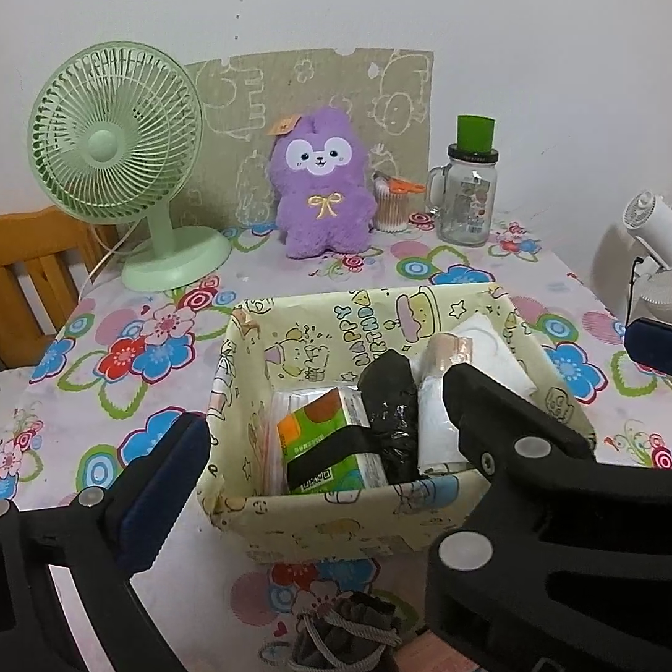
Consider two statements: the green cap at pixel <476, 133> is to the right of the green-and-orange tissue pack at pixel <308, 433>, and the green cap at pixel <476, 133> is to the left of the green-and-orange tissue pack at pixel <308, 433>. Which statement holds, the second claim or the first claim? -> The first claim
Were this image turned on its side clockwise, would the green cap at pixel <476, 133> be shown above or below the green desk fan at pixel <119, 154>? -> Below
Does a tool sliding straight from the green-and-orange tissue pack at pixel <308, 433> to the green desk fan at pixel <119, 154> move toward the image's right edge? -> No
